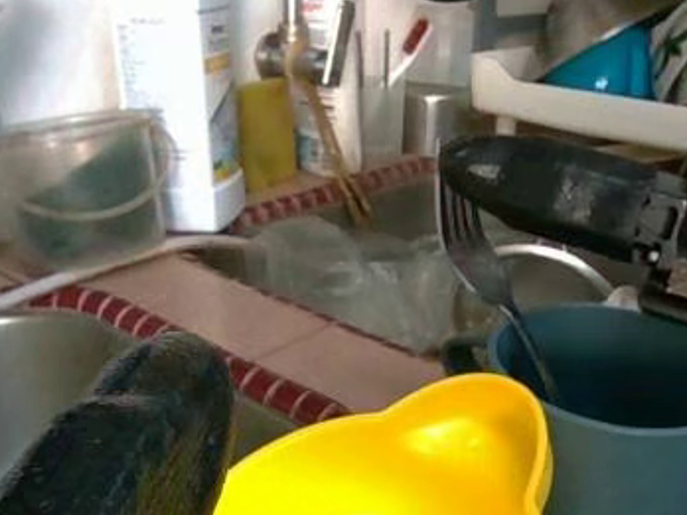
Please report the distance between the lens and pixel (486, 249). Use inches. 11.0 in or so.
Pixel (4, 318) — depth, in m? I'd say 0.519 m.
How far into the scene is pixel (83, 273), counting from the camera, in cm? Maybe 53.9 cm.
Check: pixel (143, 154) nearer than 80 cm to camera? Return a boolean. true
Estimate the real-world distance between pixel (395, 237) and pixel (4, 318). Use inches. Just about 15.2 in.
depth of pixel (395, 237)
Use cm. About 79.5 cm.
